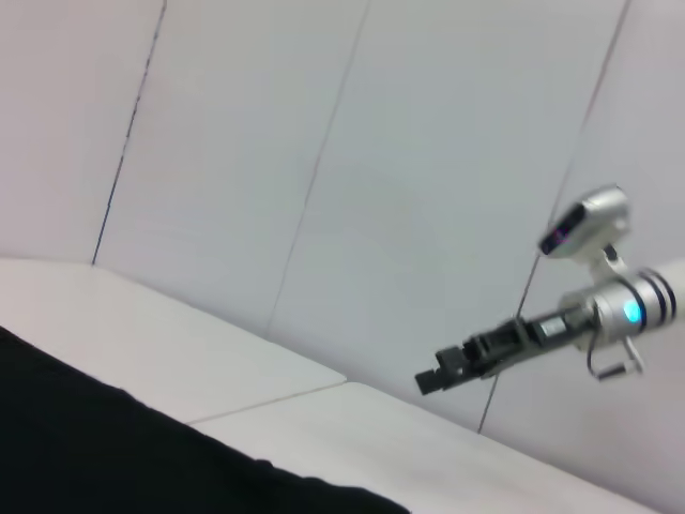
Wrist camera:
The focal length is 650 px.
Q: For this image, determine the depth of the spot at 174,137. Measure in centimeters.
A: 106.1 centimeters.
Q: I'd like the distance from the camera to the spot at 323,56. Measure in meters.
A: 0.958 meters.
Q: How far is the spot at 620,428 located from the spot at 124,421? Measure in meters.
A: 0.582 meters.
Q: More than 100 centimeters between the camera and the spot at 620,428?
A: No.
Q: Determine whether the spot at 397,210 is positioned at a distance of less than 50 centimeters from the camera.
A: No.
